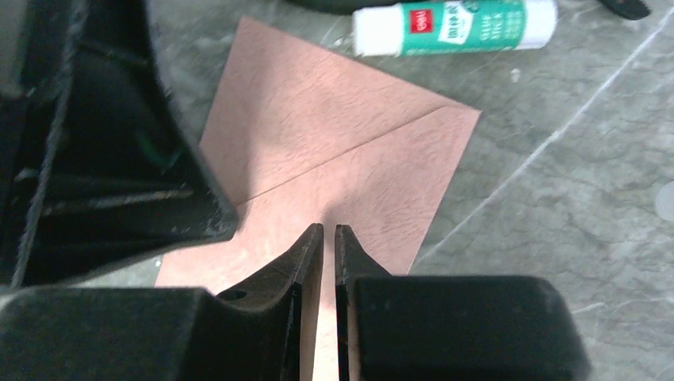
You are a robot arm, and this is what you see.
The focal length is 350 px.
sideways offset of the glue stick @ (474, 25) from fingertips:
right 2 in
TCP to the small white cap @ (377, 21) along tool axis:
2 in
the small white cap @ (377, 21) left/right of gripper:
right
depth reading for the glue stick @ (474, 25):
5 in
